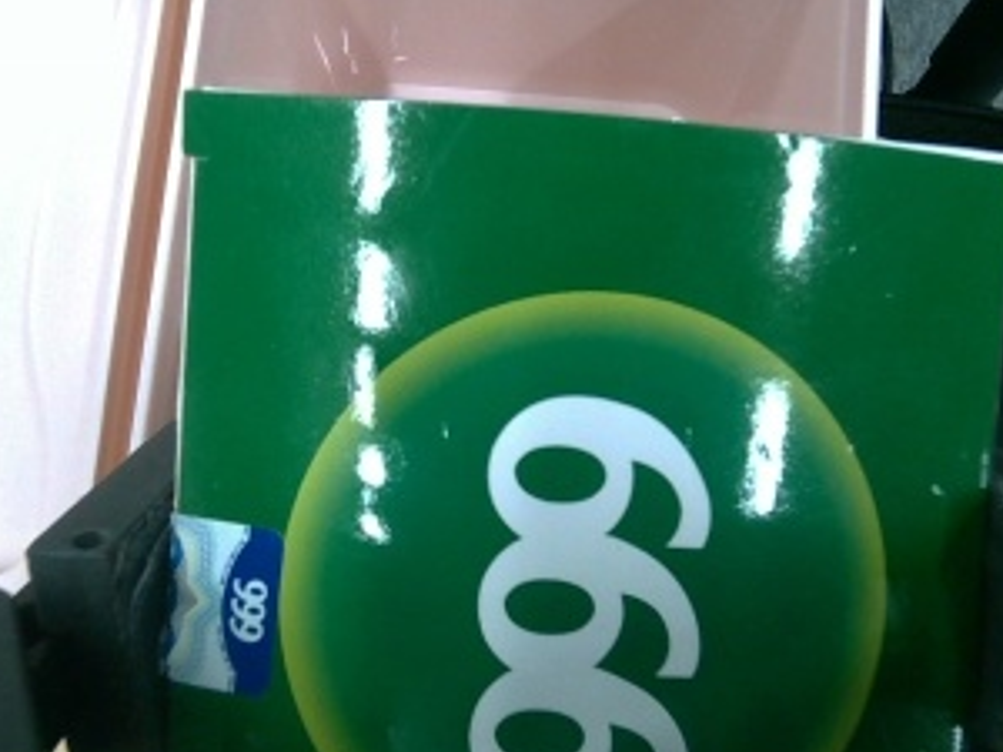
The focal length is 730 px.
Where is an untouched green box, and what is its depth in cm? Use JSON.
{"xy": [596, 345], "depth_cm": 6.8}
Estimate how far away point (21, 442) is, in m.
0.182
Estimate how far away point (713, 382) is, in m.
0.068
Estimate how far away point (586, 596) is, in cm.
6.9
